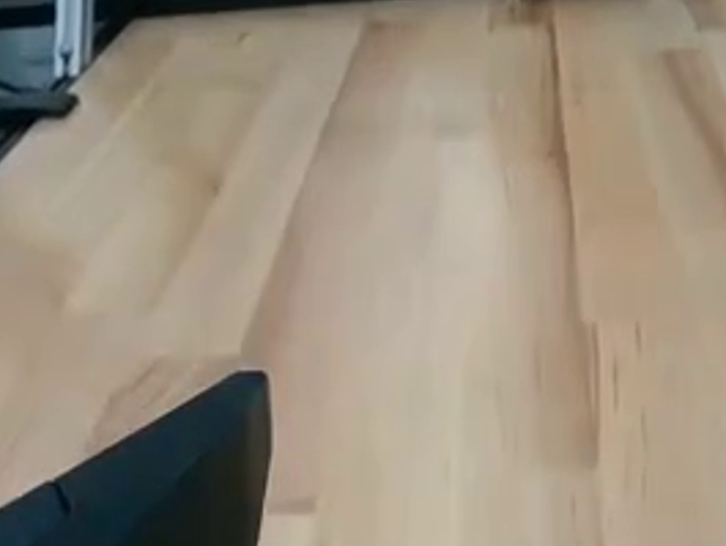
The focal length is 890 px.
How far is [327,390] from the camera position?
0.342 metres

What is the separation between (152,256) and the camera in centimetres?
43.9

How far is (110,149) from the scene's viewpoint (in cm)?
54.0

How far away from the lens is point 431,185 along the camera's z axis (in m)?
0.455

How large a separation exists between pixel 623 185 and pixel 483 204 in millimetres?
70

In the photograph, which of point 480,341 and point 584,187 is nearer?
point 480,341

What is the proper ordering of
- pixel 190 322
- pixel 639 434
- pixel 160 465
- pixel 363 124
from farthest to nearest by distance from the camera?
pixel 363 124
pixel 190 322
pixel 639 434
pixel 160 465

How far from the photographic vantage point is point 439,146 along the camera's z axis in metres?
0.487

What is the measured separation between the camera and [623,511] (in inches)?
10.87

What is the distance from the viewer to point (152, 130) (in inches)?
21.97

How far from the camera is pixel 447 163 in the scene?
1.545 feet

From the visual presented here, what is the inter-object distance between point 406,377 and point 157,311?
0.124m

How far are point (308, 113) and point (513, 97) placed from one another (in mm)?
125

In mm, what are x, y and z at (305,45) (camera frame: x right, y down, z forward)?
(-40, -163, 636)

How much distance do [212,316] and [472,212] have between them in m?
0.132

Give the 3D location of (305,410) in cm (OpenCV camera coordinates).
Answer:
(-2.1, 5.1, 33.6)

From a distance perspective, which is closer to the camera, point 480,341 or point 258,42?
point 480,341

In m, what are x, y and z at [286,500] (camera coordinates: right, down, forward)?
(-0.025, 0.076, 0.302)

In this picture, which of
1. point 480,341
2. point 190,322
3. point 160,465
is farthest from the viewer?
point 190,322

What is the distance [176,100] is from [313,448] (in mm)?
337

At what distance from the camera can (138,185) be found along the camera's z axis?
49.9 centimetres

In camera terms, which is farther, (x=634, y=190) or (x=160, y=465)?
(x=634, y=190)

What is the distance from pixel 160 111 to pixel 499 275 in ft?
0.954
